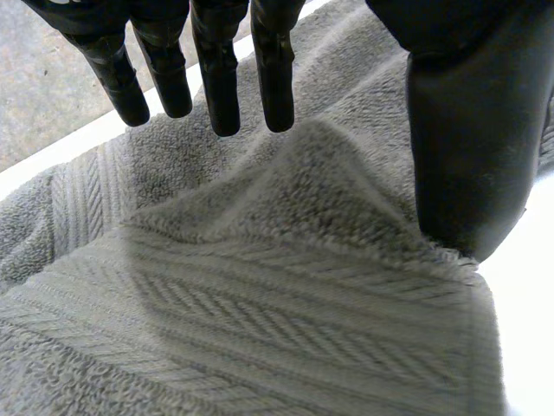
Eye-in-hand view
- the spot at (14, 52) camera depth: 21.1 inches
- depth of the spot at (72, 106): 23.6 inches
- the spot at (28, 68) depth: 21.7 inches
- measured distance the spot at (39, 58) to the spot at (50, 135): 4.9 inches
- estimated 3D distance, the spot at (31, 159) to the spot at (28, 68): 5.8 inches
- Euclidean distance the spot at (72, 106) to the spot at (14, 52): 4.1 inches
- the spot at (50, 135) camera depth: 23.5 inches
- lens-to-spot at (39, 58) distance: 21.8 inches
